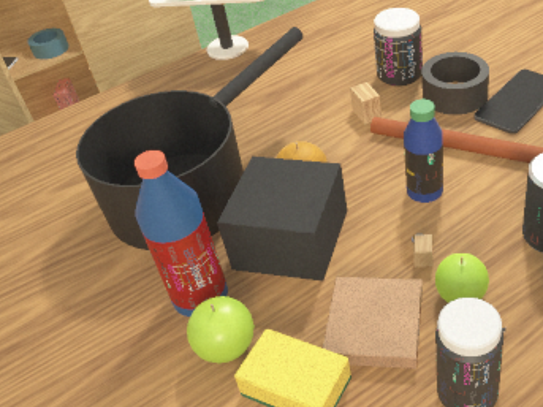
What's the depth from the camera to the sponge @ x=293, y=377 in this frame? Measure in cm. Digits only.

70.9

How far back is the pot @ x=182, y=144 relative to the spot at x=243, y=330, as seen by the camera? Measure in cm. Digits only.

30.0

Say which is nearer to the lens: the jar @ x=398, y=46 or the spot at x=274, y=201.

spot at x=274, y=201

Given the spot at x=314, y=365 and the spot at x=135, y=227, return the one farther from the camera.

spot at x=135, y=227

